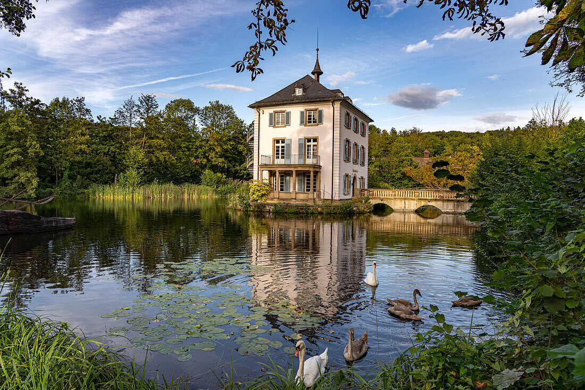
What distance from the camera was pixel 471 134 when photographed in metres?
74.4

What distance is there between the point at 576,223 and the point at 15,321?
623cm

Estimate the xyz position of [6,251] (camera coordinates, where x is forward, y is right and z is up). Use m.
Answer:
(11.32, -9.48, -1.86)

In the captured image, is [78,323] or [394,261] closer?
[78,323]

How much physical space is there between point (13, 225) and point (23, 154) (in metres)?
26.5

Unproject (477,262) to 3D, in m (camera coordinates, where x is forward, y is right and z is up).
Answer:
(11.17, 6.05, -2.21)

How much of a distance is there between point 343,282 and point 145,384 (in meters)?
5.84

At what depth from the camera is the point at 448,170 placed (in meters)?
2.07

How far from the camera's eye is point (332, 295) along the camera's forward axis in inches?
300

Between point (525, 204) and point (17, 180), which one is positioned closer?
point (525, 204)

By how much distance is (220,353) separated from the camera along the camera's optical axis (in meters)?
4.91

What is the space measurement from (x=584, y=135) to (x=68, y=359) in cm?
1108

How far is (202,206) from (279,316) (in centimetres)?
2839

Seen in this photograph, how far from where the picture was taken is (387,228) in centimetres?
2017

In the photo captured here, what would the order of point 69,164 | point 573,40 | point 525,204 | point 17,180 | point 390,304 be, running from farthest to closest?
point 69,164, point 17,180, point 390,304, point 525,204, point 573,40

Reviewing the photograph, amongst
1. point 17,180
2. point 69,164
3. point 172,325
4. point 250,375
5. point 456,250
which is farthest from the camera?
point 69,164

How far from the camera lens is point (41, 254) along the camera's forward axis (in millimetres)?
10992

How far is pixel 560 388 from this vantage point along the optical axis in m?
1.92

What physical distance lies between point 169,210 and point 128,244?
50.8 ft

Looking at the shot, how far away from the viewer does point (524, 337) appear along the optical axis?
3400 millimetres

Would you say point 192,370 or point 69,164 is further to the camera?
point 69,164

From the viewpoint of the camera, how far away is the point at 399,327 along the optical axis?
594cm

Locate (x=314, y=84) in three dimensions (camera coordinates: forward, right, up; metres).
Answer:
(33.53, 2.11, 10.82)
